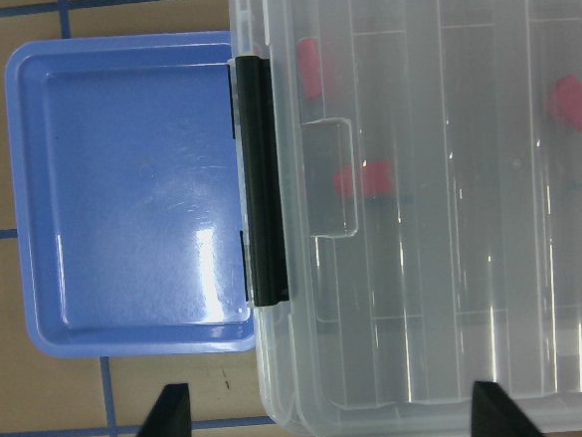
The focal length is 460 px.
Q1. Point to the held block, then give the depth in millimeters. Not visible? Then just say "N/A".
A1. N/A

Q2. please estimate depth for the blue tray at (x=127, y=199)
Not visible? Then just say "N/A".
A2. 510 millimetres

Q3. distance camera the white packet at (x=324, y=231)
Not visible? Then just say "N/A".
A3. N/A

